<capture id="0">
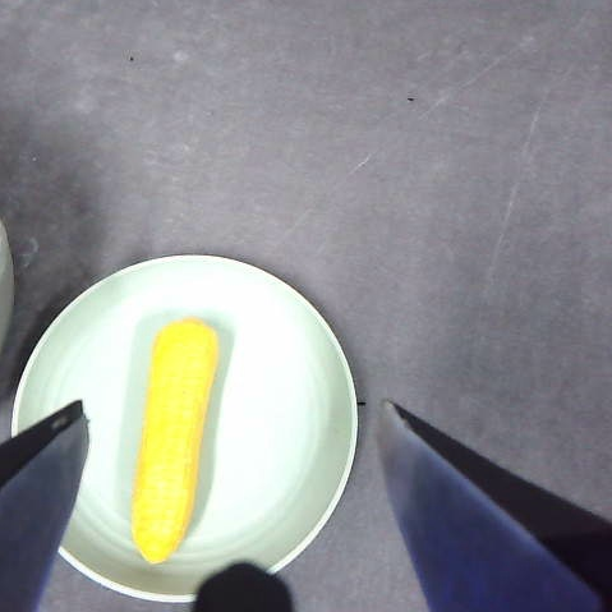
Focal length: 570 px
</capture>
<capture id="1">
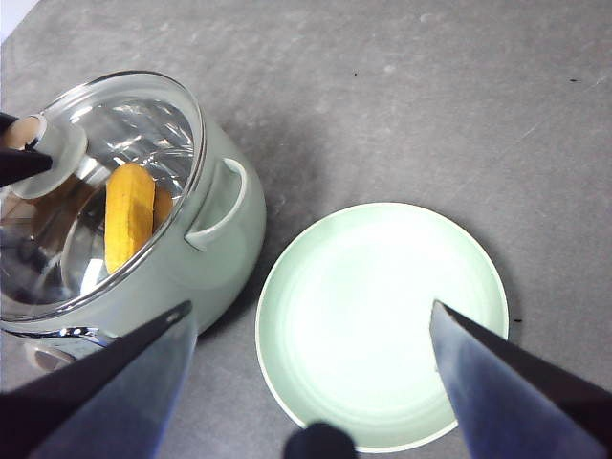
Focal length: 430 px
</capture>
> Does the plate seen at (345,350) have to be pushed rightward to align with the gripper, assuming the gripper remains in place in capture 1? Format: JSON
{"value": false}
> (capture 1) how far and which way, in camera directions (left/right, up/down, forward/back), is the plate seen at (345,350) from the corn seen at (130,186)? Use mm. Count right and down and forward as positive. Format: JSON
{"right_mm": 201, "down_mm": 142, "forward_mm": -55}
